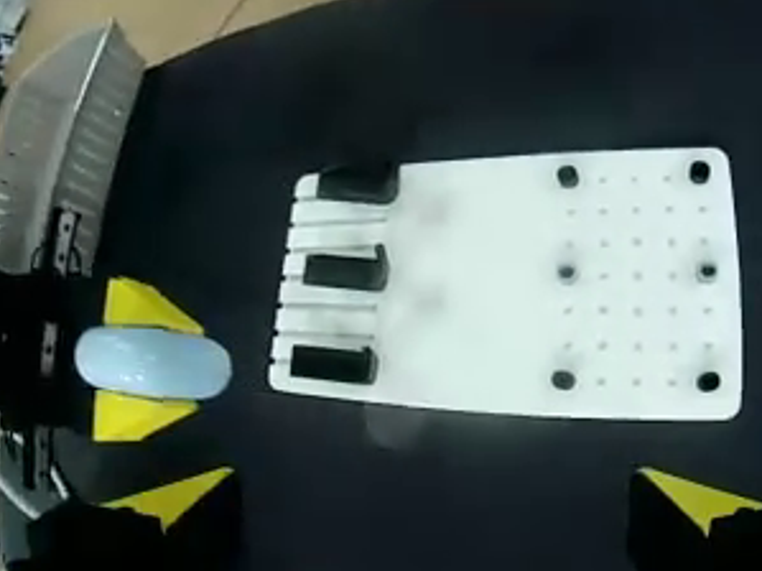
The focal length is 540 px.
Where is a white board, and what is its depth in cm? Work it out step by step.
Position in the image: (526, 281)
Opposite edges: (507, 159), (507, 414)
Size in the image = 414 - 159 = 255 px
Actual size: about 15.5 cm
Depth = focal length * actual size / size in the image = 540 * 15.5 / 255 = 32.8 cm
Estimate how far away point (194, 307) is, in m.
0.403
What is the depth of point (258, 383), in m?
0.365
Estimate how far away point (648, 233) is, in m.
0.293
